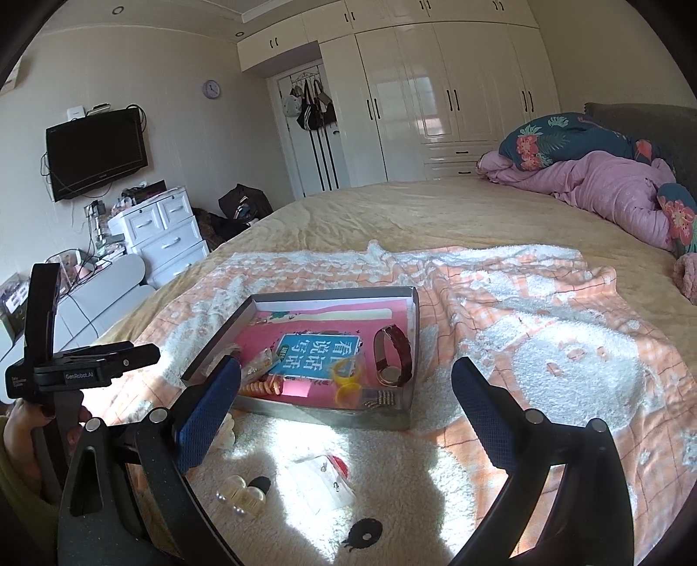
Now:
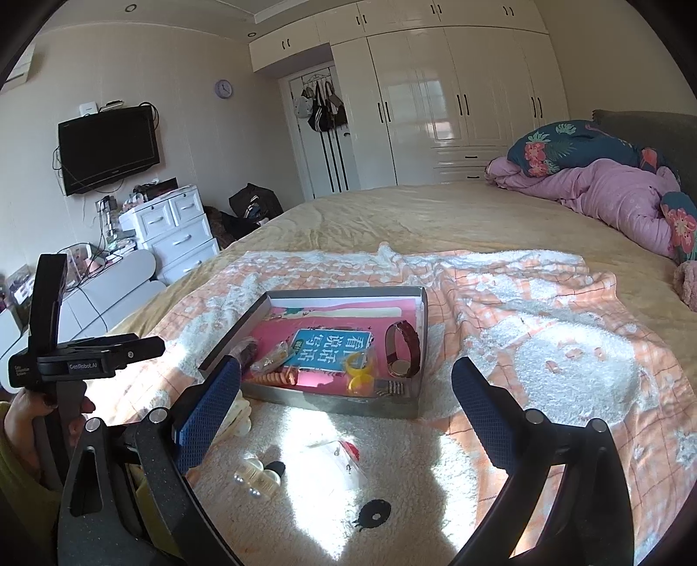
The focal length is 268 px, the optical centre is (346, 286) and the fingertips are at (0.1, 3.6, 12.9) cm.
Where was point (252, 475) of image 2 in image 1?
[235, 493]
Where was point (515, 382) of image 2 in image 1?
[514, 387]
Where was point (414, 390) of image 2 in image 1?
[405, 400]
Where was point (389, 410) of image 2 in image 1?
[379, 422]
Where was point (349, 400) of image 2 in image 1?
[336, 412]
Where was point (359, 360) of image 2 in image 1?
[346, 367]
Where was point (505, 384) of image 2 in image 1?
[505, 387]
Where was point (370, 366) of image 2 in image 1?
[358, 374]
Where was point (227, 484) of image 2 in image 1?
[212, 500]
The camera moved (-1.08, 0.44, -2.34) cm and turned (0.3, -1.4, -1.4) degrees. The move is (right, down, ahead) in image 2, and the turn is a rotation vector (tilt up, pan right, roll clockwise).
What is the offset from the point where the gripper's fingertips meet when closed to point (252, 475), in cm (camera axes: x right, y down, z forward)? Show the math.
In image 1: (235, 493)
Lens distortion: too large to triangulate
Estimated depth ≈ 18.9 cm
Right of the camera ≈ -8.6 cm
Down from the camera ≈ 17.4 cm
From the fingertips = (right, down, depth) - fingertips = (-8.6, 17.4, 18.9) - (0.1, 3.6, 12.9) = (-8.7, 13.8, 6.0) cm
Would the fingertips close on that exact spot? no
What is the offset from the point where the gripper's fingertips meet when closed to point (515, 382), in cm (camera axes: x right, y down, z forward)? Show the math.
In image 1: (514, 387)
Lens distortion: too large to triangulate
Estimated depth ≈ 25.1 cm
Right of the camera ≈ 19.7 cm
Down from the camera ≈ 11.2 cm
From the fingertips = (right, down, depth) - fingertips = (19.7, 11.2, 25.1) - (0.1, 3.6, 12.9) = (19.6, 7.6, 12.2) cm
Would the fingertips close on that exact spot? no
